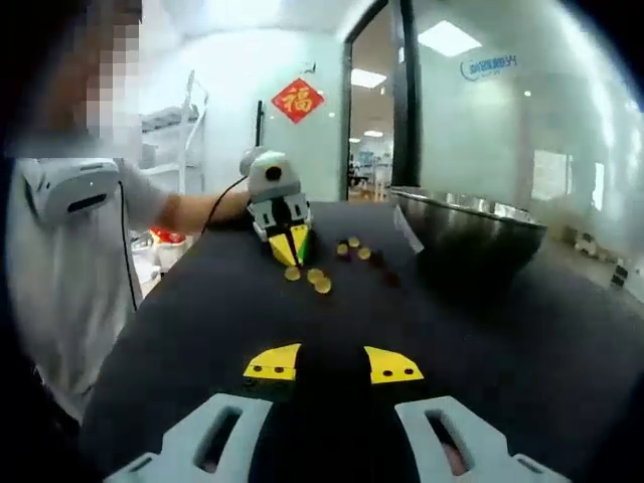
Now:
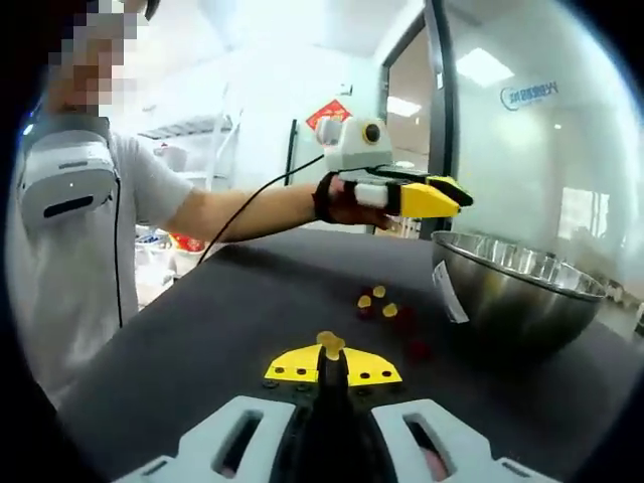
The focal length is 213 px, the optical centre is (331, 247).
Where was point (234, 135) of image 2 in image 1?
[201, 123]
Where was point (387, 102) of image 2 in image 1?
[352, 76]
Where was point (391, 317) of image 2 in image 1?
[365, 259]
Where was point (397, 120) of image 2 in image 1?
[363, 91]
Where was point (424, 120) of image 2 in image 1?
[388, 90]
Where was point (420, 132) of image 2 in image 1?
[385, 101]
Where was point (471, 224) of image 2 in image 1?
[442, 188]
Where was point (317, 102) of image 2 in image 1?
[281, 82]
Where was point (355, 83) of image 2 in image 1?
[318, 60]
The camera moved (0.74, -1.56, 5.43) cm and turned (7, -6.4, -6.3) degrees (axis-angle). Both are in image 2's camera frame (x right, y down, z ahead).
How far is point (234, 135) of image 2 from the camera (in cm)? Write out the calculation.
In image 1: (201, 123)
Lens distortion: too large to triangulate
Depth ~ 166.6 cm
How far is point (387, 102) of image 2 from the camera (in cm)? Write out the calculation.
In image 1: (352, 76)
Lens distortion: too large to triangulate
Depth ~ 151.1 cm
